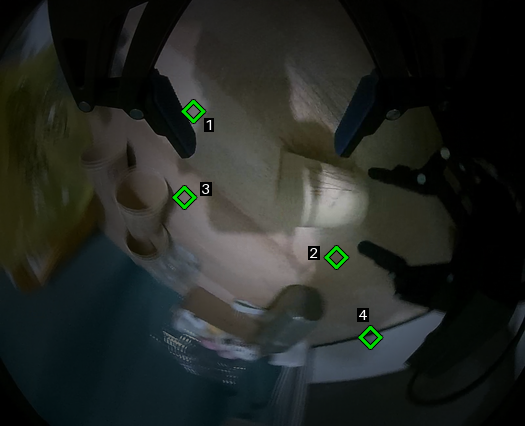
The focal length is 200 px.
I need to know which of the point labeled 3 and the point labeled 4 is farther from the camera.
Looks like the point labeled 4.

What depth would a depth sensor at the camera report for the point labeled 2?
25.6 cm from the camera.

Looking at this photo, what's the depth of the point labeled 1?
Depth: 17.6 cm.

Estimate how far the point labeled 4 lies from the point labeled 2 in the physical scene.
34.3 cm or so.

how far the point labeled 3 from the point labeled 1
It comes to 11.5 cm.

